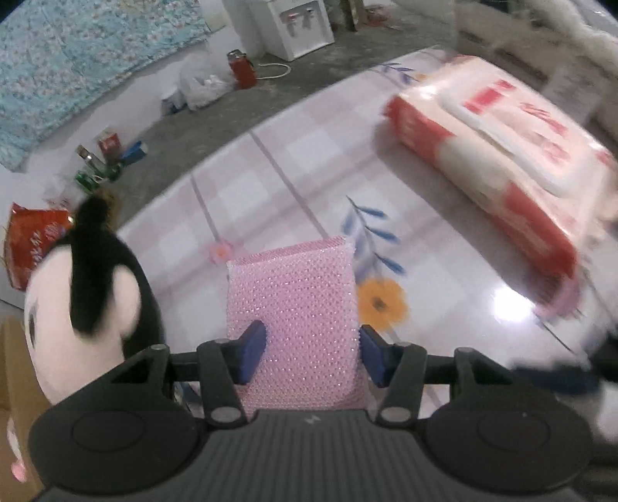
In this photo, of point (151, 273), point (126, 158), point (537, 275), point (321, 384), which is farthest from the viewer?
point (126, 158)

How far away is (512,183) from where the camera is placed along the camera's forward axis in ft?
0.438

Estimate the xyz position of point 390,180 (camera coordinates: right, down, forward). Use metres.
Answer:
(0.056, -0.059, 0.192)

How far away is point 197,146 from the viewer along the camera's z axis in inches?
37.64

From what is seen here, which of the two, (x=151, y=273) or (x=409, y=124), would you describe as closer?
(x=409, y=124)

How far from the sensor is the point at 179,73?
3.326 feet

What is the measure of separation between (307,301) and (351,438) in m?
0.086

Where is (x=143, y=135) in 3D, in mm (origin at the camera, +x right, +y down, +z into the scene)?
(-816, -627, 1142)

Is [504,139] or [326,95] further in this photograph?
[326,95]

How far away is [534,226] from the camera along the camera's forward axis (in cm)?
13.0

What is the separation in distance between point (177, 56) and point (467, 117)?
1.339 m

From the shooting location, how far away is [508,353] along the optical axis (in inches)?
5.35

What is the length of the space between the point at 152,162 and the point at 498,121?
3.995 ft

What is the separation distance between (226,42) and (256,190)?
1271 mm

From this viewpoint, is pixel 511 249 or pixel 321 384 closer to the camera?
pixel 321 384

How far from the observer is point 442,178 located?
0.606ft

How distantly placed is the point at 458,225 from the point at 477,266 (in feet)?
0.098

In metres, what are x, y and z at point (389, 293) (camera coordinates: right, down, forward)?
(0.047, 0.017, 0.166)

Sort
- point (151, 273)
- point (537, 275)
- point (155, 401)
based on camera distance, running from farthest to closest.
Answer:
point (151, 273) → point (537, 275) → point (155, 401)

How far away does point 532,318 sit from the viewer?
0.456 ft

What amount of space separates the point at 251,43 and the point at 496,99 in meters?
1.339

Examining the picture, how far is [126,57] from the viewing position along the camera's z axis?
2.585 feet

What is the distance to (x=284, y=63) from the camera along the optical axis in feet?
3.384
